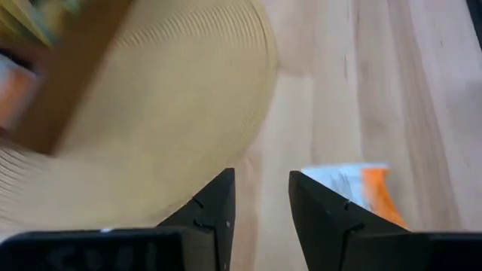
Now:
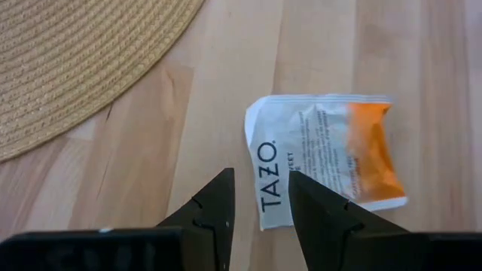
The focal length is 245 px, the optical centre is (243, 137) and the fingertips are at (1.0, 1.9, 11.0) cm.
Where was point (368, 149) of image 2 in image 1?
[377, 199]
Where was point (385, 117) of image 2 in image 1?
[387, 177]
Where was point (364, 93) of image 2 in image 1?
[371, 162]
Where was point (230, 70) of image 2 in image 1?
[283, 153]
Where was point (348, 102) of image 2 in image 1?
[360, 168]
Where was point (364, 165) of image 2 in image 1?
[376, 209]
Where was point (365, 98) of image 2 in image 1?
[371, 164]
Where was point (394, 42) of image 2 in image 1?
[386, 126]
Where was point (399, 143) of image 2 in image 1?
[399, 196]
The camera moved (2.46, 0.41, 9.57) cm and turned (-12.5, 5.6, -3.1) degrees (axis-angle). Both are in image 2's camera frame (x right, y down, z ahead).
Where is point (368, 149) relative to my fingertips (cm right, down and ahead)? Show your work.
In image 1: (377, 199)
Lens distortion: small
With the camera's turn undone = (377, 199) rotated by (12.5, -5.6, 3.1) degrees = (342, 149)
Shift in x = 342 − 368 = -26 px
Pixels from centre = 342 − 243 = 99 px
Depth = (focal length × move right − pixels from centre × move ahead) / shift = (245 × 2.46 − 99 × 9.57) / (-26) = (602.7 − 947.43) / (-26) = -344.73 / (-26) = 13.3 cm
Right of the camera = (x − centre x) × depth / focal length = (368 − 243) × 13.3 / 245 = 6.8 cm
Down from the camera = (y − centre y) × depth / focal length = (149 − 137) × 13.3 / 245 = 0.7 cm
Offset = (right, down, depth) − fingertips = (6.8, 0.7, 13.3) − (1.0, 1.9, 11.0) = (5.8, -1.2, 2.3) cm
Between the fingers? no
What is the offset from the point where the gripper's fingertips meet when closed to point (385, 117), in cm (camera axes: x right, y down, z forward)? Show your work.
In image 1: (387, 177)
Lens distortion: small
With the camera's turn undone = (387, 177) rotated by (12.5, -5.6, 3.1) degrees = (354, 129)
Shift in x = 354 − 385 = -31 px
Pixels from centre = 354 − 243 = 111 px
Depth = (focal length × move right − pixels from centre × move ahead) / shift = (245 × 2.46 − 111 × 9.57) / (-31) = (602.7 − 1062.27) / (-31) = -459.57 / (-31) = 14.8 cm
Right of the camera = (x − centre x) × depth / focal length = (385 − 243) × 14.8 / 245 = 8.6 cm
Down from the camera = (y − centre y) × depth / focal length = (117 − 137) × 14.8 / 245 = -1.2 cm
Offset = (right, down, depth) − fingertips = (8.6, -1.2, 14.8) − (1.0, 1.9, 11.0) = (7.6, -3.1, 3.8) cm
Between the fingers? no
